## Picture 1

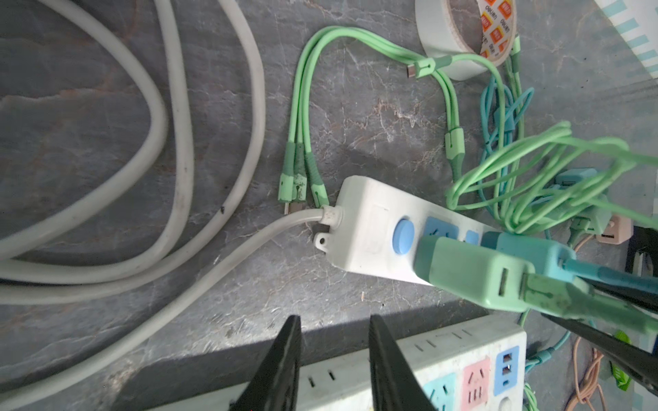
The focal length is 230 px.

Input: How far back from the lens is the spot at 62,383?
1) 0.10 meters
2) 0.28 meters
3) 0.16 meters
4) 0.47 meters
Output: 1
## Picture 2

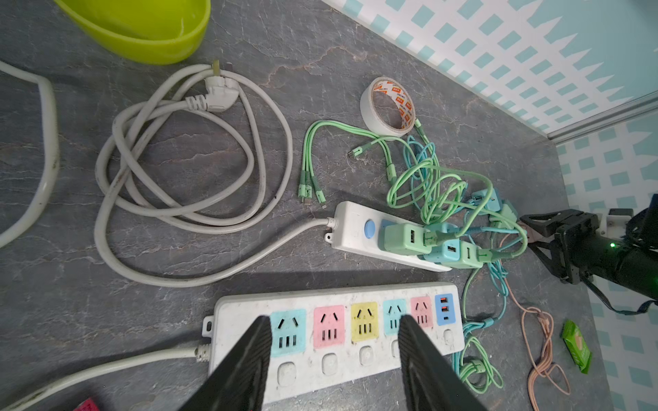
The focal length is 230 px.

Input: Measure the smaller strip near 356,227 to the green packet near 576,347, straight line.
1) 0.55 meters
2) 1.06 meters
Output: 1
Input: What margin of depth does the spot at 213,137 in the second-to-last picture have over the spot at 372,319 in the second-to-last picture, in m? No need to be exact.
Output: 0.03 meters.
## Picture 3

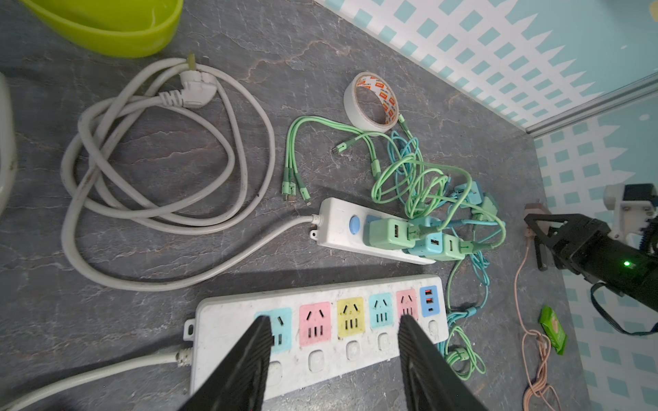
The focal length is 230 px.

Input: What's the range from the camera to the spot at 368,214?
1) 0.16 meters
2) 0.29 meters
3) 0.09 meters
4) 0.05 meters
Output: 2
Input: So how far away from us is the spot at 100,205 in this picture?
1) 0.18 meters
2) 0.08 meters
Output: 1
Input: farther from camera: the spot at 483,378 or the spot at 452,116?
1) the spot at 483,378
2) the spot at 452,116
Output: 2
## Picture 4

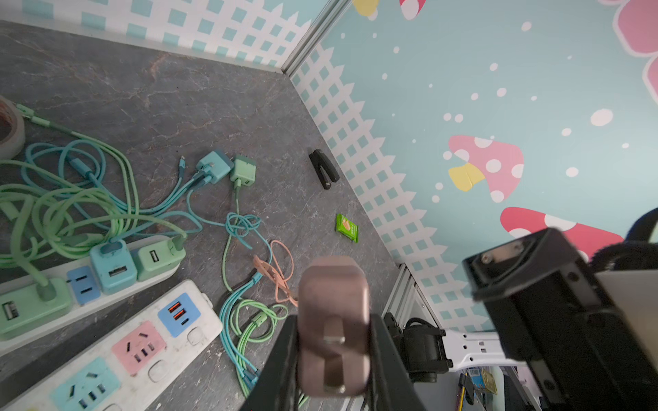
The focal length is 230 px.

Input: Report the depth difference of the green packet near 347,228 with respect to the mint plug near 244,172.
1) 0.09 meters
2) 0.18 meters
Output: 2
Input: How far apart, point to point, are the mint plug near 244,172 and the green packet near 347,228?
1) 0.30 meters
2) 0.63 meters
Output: 1
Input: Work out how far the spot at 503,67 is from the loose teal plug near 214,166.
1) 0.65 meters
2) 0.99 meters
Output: 1
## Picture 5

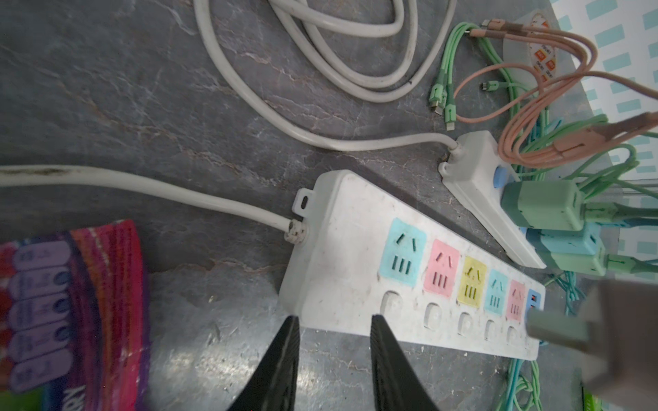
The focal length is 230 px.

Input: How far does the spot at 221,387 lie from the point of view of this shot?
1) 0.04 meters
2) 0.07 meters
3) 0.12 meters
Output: 3
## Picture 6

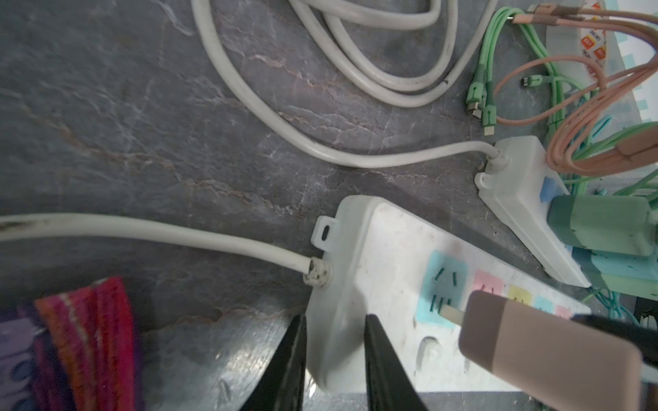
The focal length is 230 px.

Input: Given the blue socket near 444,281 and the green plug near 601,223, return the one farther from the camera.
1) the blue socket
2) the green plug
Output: 2
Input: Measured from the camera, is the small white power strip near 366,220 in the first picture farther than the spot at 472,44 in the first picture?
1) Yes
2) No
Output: 2
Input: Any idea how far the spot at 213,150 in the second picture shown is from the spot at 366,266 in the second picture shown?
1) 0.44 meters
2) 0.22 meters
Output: 2
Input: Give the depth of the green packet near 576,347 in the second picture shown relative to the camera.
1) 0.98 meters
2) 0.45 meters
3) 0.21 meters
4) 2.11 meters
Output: 2
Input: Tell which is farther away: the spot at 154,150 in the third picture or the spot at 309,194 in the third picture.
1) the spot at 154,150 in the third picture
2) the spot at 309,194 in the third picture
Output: 2
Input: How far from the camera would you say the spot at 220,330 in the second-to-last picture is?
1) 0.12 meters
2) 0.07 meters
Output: 1
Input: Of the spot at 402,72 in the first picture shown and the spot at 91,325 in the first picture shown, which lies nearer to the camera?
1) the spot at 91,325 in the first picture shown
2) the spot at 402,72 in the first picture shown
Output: 1
